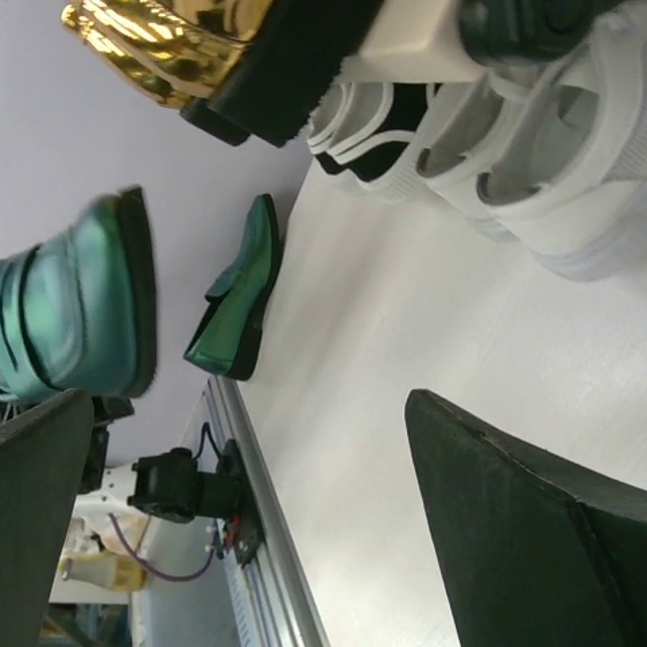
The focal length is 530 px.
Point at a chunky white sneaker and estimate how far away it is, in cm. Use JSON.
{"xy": [467, 147], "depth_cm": 33.7}
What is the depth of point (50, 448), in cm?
11.8
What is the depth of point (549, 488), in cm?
8.0
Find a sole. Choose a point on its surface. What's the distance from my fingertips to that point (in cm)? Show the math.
Where the fingertips would meet: at (248, 399), depth: about 14.9 cm
Sole: at (293, 61), depth: about 18.5 cm
Forward = object depth - fingertip depth = 18.5 - 14.9 = 3.6 cm
Right of the fingertips: about 1.5 cm
Down from the fingertips: about -11.4 cm
Total distance = sqrt(forward^2 + right^2 + down^2) = sqrt(3.6^2 + 1.5^2 + (-11.4)^2) = 12.0 cm
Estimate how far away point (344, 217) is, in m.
0.671
